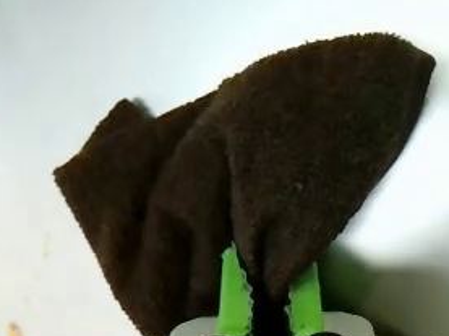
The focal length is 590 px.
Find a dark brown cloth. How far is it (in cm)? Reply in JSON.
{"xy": [265, 166], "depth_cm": 13.7}
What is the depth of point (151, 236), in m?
0.153
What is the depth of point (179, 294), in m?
0.149
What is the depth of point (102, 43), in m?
0.196
